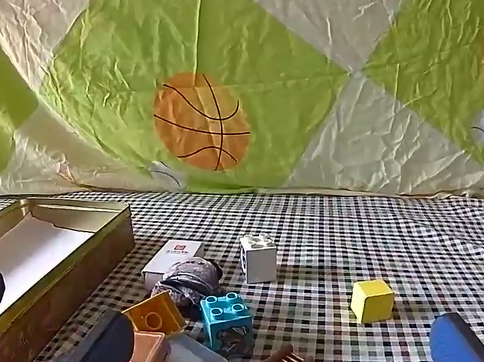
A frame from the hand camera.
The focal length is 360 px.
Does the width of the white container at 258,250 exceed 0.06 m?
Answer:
no
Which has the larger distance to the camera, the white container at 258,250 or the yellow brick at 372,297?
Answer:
the white container
